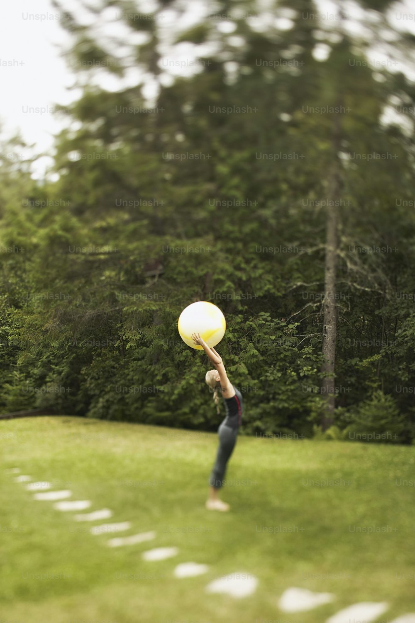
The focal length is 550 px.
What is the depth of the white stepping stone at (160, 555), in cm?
504.7
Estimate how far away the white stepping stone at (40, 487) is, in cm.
695.3
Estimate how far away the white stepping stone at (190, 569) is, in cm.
474.2
